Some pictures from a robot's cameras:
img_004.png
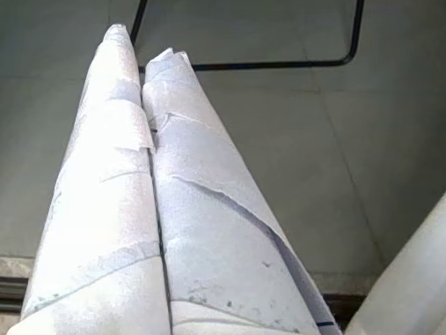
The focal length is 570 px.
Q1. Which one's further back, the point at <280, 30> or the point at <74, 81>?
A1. The farther one is the point at <280, 30>.

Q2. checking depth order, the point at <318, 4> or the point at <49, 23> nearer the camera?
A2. The nearer one is the point at <49, 23>.

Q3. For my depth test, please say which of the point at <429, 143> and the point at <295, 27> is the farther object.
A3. It's the point at <295, 27>.

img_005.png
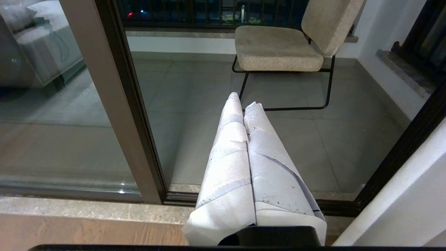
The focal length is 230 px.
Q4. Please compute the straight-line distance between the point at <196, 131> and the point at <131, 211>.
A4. Best guess: 0.61 meters.

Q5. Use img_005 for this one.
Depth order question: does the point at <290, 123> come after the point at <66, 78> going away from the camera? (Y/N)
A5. N

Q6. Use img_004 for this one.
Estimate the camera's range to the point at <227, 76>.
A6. Somewhere near 1.62 meters.

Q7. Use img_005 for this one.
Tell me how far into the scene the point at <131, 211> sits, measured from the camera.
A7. Roughly 1.02 meters.

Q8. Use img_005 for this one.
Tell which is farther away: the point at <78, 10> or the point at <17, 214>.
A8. The point at <17, 214> is further away.

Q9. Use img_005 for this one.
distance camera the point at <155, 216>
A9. It's about 1.01 meters away.

